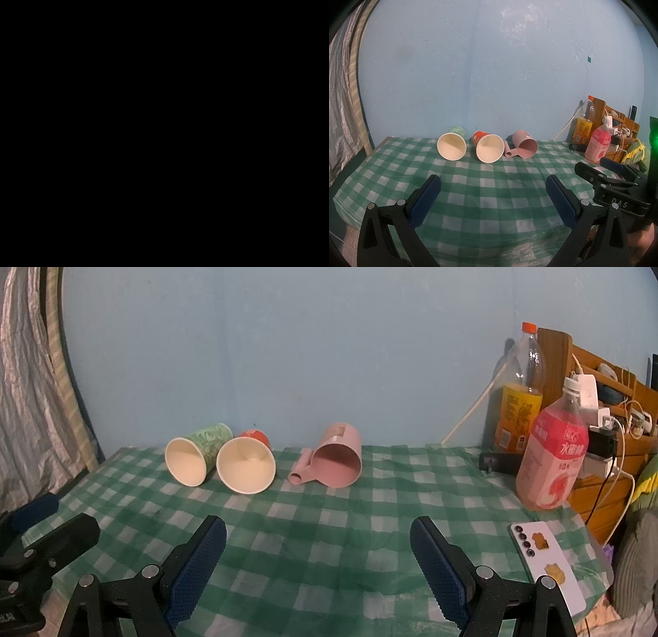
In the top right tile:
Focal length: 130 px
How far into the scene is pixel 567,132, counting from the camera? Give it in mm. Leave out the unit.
585
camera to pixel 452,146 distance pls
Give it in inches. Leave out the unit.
15.3
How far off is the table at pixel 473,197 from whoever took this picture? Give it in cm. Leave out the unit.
25.5
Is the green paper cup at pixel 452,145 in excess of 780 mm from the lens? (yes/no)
no
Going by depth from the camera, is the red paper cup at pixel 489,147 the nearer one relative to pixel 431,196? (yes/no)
no
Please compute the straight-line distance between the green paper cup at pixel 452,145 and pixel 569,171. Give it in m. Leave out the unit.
0.405
